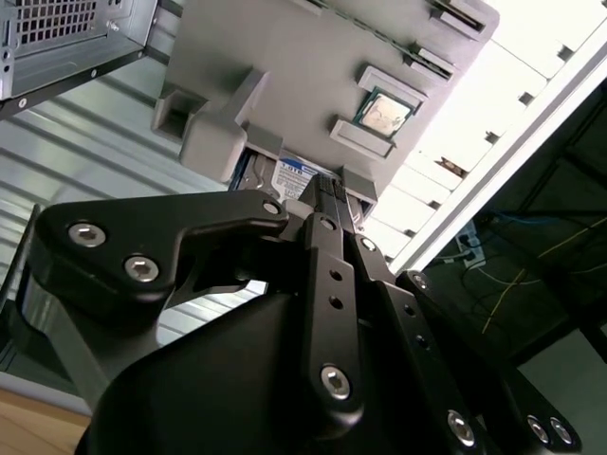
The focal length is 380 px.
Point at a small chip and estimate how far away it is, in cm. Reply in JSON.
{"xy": [384, 116], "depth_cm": 30.8}
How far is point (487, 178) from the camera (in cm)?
35.2
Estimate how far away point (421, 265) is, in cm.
40.8
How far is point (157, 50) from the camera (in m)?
0.304
